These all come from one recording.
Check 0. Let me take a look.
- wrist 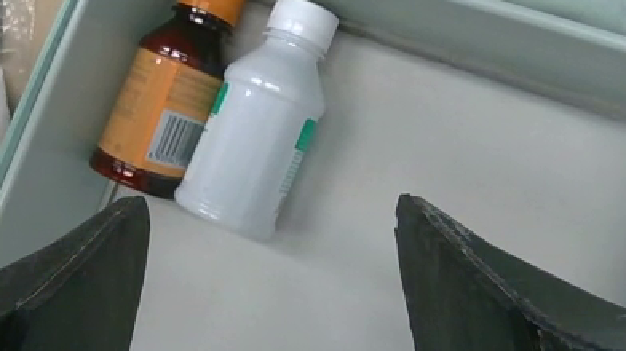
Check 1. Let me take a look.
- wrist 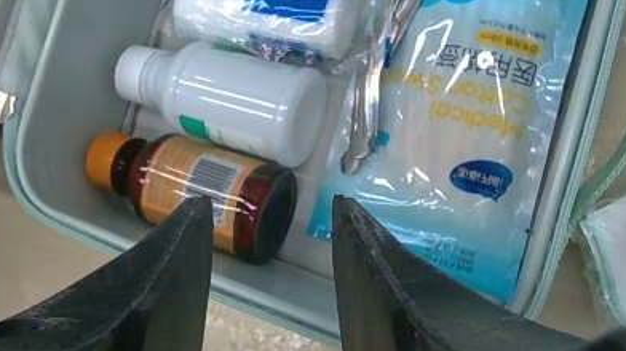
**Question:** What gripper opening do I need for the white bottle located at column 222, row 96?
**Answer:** approx. 3.9 centimetres

